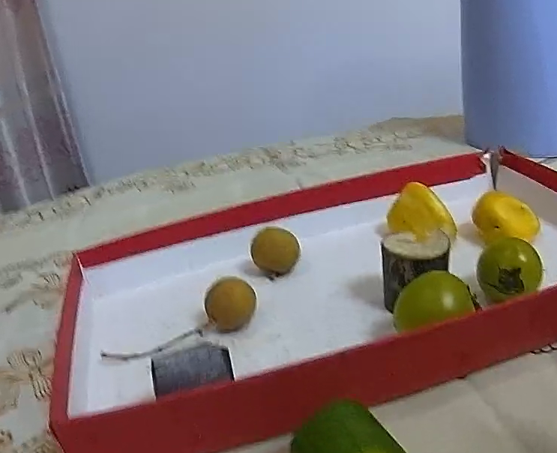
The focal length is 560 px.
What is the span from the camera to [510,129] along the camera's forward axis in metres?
0.527

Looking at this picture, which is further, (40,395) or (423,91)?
(423,91)

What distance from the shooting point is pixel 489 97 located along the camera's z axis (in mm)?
534

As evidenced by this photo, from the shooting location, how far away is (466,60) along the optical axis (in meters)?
0.555

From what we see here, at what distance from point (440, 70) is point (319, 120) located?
29.4cm

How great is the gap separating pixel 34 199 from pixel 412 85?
0.903m

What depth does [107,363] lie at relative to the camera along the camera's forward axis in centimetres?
27.1

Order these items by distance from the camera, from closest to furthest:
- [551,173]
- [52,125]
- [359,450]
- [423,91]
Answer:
[359,450], [551,173], [423,91], [52,125]

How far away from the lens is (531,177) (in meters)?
0.371

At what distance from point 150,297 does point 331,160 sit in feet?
1.024

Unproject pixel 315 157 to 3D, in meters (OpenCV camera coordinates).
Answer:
(0.041, -0.076, 0.613)

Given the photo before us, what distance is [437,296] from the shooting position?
228 mm

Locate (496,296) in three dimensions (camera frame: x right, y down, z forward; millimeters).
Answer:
(107, 31, 260)

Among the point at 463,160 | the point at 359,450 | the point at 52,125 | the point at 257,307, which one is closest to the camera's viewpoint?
the point at 359,450

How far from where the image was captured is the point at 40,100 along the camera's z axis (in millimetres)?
1278

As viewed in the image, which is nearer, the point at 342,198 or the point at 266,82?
the point at 342,198

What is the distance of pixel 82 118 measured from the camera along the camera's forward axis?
132.3 cm

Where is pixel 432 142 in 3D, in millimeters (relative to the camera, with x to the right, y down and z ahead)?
(169, -97, 601)

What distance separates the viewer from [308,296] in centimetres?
30.4

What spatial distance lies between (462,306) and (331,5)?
105.1cm

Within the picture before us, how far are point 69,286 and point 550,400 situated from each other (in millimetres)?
248

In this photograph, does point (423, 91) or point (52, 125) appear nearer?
point (423, 91)

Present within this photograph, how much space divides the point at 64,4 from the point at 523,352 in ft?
4.303
